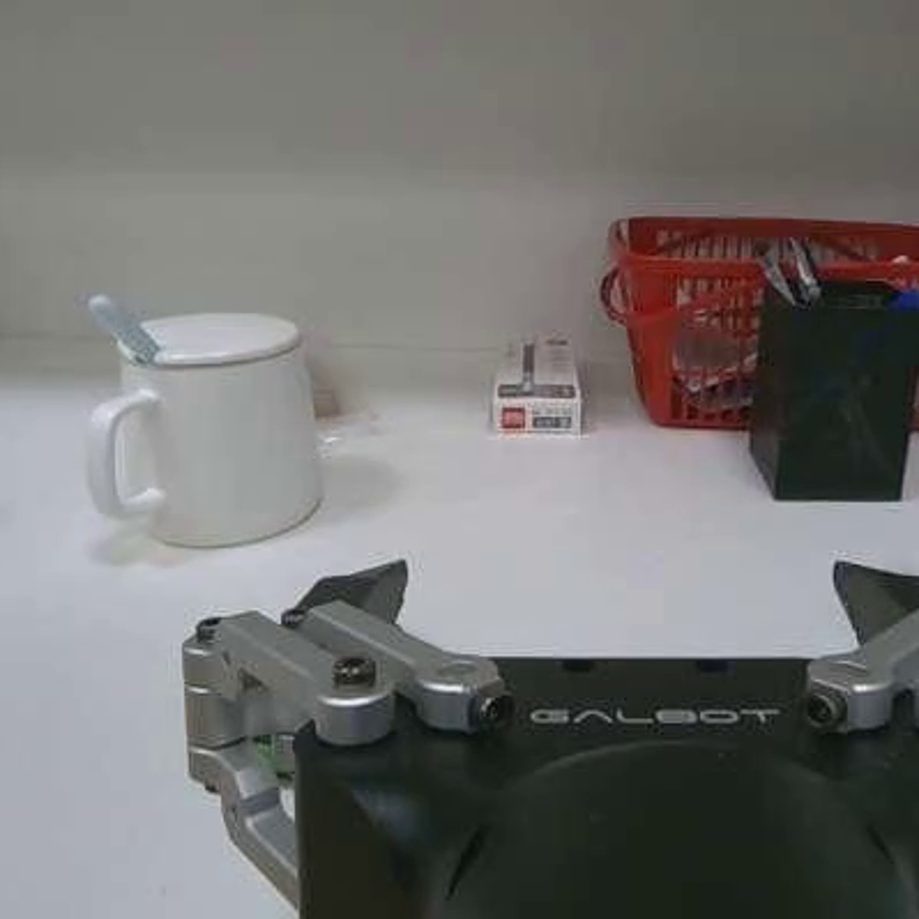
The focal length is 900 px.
Do you know how wide the white mug at x=215, y=429 is, in inches? Answer: 4.1
How much jaw opening does the black pen holder at x=846, y=390 require, in inches? Answer: 3.3
Guess how far the black pen holder at x=846, y=390 is from the lens. (Unit: inches) Answer: 18.6
Need to know how long the black pen holder at x=846, y=390 is before moving on. (Unit: inches) Answer: 4.9
Between the white mug at x=215, y=429 and the red basket at x=710, y=302, which is further from where the shot was taken? Answer: red basket
